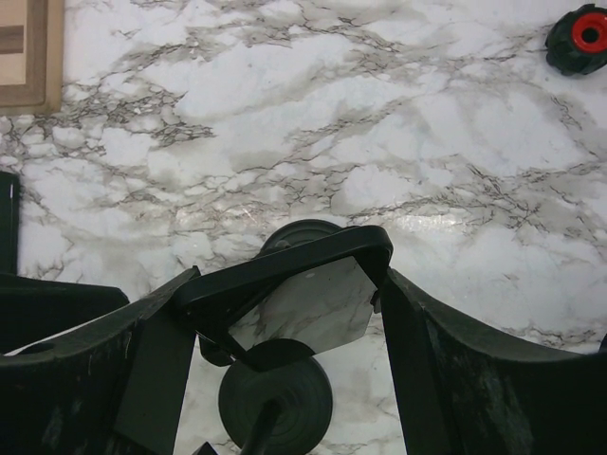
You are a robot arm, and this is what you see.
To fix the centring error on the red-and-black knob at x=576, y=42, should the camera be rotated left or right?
right
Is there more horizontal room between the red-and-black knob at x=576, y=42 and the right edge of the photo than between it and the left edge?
no
